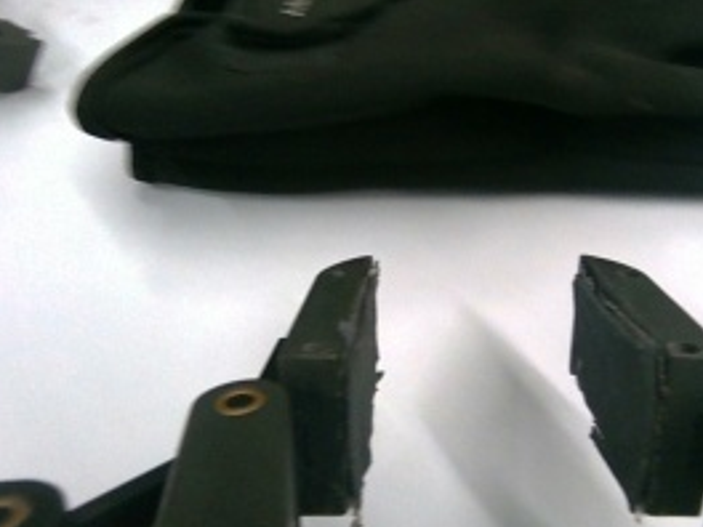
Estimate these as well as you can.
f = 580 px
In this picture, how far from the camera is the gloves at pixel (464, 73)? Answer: 13.4 cm
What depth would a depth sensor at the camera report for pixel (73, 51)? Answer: 21.0 cm
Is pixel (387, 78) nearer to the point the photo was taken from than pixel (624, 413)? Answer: No
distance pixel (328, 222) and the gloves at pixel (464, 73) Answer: 5.3 cm
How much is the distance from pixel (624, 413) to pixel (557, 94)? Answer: 8.7 cm
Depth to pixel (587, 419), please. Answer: 12.1 cm
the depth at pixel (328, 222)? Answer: 15.9 cm
